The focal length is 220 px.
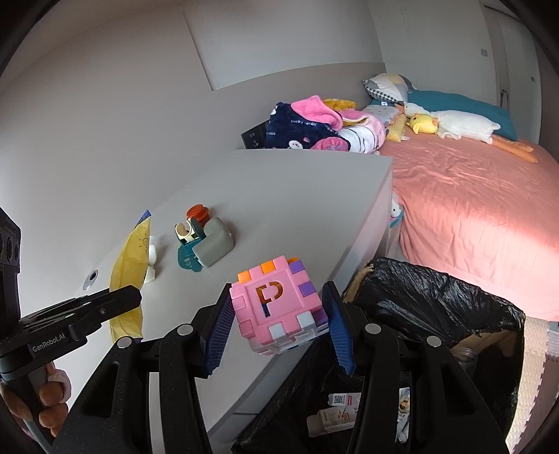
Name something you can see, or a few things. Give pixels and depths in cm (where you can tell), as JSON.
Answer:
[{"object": "teal holder", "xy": [189, 244]}, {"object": "grey block", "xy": [213, 241], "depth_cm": 28.0}, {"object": "bin", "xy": [437, 297], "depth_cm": 26.0}, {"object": "pink cube", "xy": [278, 307], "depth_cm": 9.3}]

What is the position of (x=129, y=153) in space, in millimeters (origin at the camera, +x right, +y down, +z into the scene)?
(-375, -205, 409)

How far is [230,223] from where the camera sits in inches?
13.94

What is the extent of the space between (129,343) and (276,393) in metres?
0.226

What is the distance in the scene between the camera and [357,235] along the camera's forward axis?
27.4 centimetres

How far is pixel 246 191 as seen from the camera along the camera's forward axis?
41.8 centimetres

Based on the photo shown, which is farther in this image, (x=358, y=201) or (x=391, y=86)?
(x=391, y=86)

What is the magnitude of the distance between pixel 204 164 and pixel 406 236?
2.620 feet

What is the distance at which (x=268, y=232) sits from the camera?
309 millimetres

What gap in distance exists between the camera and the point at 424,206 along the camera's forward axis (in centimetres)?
66.5

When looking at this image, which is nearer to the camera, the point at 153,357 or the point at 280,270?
the point at 153,357

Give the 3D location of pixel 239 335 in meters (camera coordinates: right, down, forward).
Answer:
(-0.042, 0.104, 0.204)

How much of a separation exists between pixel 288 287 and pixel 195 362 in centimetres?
5.3

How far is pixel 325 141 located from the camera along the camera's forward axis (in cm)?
55.1

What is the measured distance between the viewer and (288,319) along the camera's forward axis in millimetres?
88

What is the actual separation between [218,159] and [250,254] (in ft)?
1.504

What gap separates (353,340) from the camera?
0.071 meters

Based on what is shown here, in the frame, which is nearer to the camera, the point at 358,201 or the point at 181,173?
the point at 358,201
